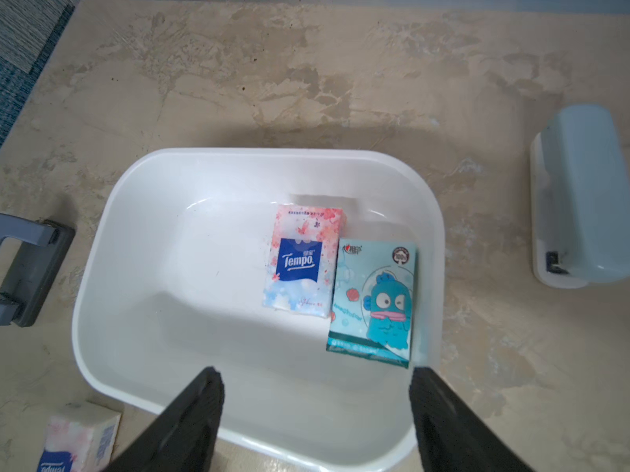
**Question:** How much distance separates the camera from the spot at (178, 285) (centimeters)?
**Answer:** 25.4

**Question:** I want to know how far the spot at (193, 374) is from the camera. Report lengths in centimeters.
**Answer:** 21.0

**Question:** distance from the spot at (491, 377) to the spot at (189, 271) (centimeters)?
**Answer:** 25.7

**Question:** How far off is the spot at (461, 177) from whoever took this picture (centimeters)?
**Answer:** 21.0

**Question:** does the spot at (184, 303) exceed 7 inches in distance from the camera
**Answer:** Yes

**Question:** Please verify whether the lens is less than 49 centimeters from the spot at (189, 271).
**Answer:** Yes

